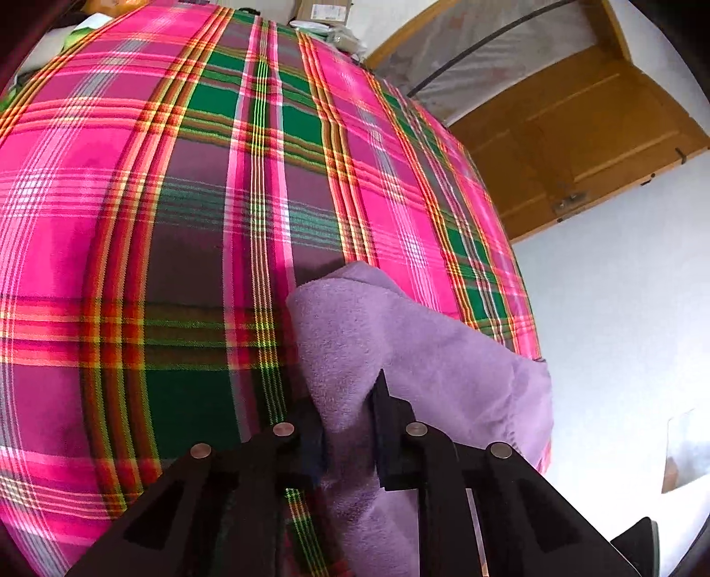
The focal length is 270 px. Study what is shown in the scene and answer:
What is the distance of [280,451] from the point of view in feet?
0.23

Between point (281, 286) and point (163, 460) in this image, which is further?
point (281, 286)

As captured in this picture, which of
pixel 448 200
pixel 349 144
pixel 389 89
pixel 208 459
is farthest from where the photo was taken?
pixel 389 89

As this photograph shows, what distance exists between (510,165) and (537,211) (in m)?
0.33

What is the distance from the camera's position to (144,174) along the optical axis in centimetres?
9.7

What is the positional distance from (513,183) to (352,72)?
113.3 centimetres

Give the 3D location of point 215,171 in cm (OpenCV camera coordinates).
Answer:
(-7.7, -7.5, 12.6)

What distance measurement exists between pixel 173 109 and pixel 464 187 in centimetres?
43.1

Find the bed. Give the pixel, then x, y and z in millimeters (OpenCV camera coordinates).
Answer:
(177, 222), at (-84, -39, 106)

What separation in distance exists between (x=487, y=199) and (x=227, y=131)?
1.715ft

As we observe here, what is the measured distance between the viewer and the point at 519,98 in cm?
106.3

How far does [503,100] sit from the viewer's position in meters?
1.16

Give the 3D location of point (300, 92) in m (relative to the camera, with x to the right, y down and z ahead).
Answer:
(-0.051, -0.202, 0.200)

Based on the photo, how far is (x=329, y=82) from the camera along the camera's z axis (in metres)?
0.25

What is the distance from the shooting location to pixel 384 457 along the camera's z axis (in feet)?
0.24

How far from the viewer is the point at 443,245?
0.27 meters

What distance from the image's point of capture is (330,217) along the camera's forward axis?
0.17 m

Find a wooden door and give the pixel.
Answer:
[576,146]
